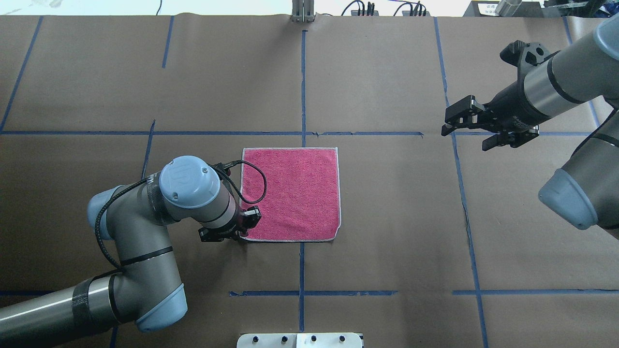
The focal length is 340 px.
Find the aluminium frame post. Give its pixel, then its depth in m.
(302, 11), 0.992 m
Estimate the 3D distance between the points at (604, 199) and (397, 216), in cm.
43.7
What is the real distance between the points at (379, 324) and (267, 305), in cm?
24.7
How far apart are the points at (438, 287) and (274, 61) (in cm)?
73.6
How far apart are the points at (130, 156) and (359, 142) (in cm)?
59.0
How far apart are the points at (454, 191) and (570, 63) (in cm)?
46.2
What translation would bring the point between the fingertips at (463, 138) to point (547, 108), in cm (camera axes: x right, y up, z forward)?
3.1, 2.3, -19.1
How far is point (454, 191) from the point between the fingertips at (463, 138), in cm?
22.5
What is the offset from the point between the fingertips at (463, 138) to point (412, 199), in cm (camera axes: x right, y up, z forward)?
-4.5, -13.2, 17.6
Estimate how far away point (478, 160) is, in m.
0.871
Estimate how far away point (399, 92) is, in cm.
94.3
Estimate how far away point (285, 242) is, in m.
0.796
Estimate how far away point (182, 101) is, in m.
0.930
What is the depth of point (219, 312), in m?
0.738
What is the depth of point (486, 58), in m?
0.985
